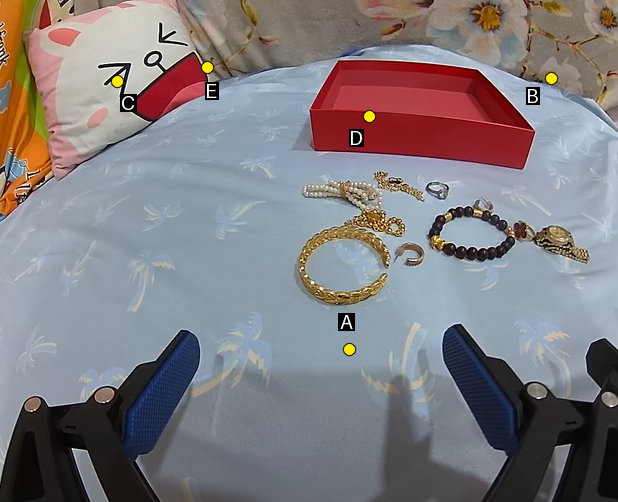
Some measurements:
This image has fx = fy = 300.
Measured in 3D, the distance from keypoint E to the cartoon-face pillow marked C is 27 cm.
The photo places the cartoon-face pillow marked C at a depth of 38 cm.
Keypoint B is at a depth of 41 cm.
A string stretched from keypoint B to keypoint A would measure 71 cm.
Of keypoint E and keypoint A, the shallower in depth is keypoint A.
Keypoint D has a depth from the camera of 27 cm.
